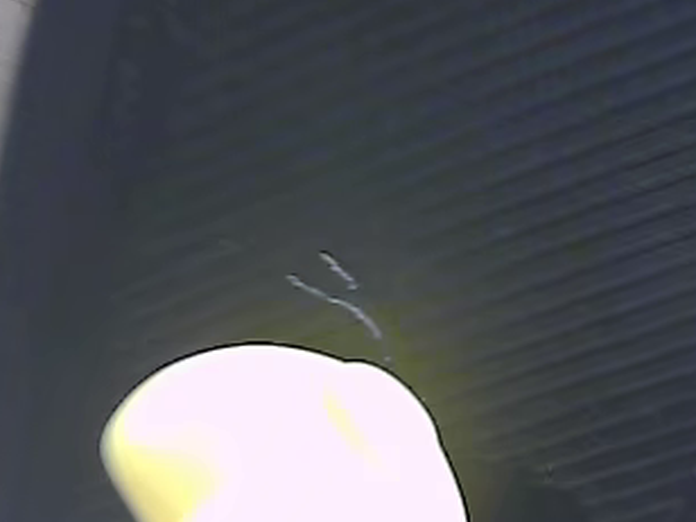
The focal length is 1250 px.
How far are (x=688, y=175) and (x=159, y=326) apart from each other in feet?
0.224

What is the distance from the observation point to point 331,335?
151 mm

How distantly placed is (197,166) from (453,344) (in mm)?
37

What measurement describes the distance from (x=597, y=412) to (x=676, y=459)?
0.011 metres

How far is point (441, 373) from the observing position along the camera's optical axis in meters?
0.149

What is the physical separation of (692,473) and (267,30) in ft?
0.239

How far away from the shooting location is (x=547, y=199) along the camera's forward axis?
0.139 m

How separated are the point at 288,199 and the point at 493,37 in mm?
32

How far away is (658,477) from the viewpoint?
0.145 meters

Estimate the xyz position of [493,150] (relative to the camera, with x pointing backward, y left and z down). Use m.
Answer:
(-0.139, -0.016, -0.013)

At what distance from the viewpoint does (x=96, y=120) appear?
15.1cm

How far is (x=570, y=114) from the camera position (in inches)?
5.32

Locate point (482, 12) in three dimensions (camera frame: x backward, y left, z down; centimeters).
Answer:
(-13.4, -1.5, -2.8)

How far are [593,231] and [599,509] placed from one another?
0.117 feet

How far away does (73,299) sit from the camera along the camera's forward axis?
16.0 cm

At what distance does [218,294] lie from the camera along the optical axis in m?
0.153

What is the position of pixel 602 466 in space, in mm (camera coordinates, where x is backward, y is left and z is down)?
(-147, -31, 25)

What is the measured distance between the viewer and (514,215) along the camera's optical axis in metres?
0.141
